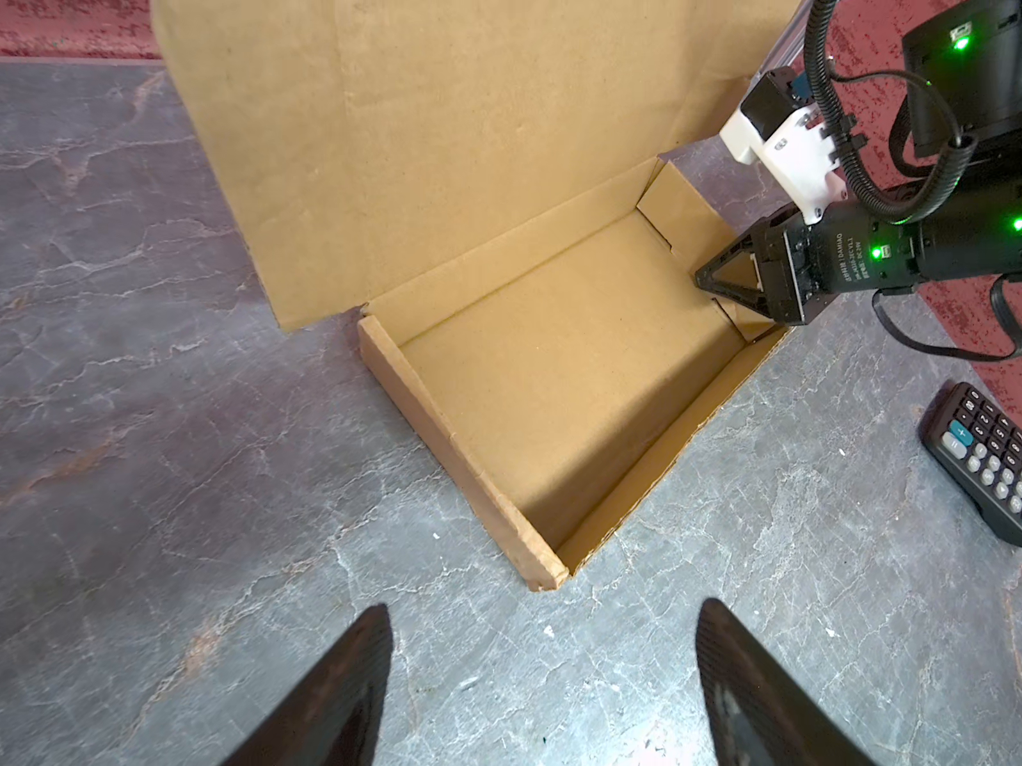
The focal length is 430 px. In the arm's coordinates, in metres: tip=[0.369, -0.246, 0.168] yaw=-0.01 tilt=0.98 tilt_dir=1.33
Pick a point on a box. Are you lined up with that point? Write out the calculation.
Box: at (435, 143)
Going straight down, the gripper lands at: (447, 619)
Error right in the picture: about -0.038 m
Error up in the picture: about 0.150 m
Picture right, in the arm's axes = (cos(yaw), sin(yaw)) = (cos(-0.01), sin(-0.01)) = (1.000, -0.010)
Picture up, in the arm's axes = (-sin(yaw), cos(yaw)) = (0.010, 1.000)
Move = error right * picture right + error up * picture up = -0.038 * (1.000, -0.010) + 0.150 * (0.010, 1.000) = (-0.036, 0.150) m
New position = tip + move = (0.369, -0.246) + (-0.036, 0.150) = (0.333, -0.096) m
Length of the move = sqrt((-0.036)^2 + 0.150^2) = 0.154 m
Lined up (within 0.02 m)? 0.154 >= 0.02, so no
